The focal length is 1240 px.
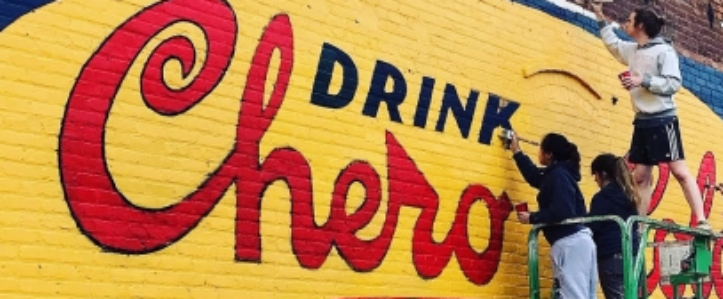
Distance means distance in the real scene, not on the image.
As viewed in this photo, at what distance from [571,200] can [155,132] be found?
280 centimetres

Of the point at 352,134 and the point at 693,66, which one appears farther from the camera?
the point at 693,66

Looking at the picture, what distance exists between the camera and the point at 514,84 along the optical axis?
29.1ft

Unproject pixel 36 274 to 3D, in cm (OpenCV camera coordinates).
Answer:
(-149, 57, 573)

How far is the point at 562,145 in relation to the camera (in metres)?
8.10

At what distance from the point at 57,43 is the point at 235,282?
1565mm

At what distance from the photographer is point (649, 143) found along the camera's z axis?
8.67m

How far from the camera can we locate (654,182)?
33.4 feet

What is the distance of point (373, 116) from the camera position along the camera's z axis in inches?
301

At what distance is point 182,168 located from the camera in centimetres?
647

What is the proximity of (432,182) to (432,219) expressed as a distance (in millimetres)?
255

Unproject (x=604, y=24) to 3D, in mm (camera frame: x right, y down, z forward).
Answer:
(1976, -1017, 9967)

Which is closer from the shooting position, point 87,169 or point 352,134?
point 87,169

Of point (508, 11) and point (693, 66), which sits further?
point (693, 66)

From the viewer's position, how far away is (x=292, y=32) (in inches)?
285

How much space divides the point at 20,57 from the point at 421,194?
2.93 meters

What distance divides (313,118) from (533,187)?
84.1 inches

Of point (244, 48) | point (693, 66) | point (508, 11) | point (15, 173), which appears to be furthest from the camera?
point (693, 66)

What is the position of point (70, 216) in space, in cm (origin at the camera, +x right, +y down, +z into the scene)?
(-138, 32, 592)

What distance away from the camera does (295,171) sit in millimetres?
7090

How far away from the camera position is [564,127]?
929 cm

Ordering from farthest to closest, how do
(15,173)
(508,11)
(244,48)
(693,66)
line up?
1. (693,66)
2. (508,11)
3. (244,48)
4. (15,173)

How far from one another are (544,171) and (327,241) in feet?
5.83
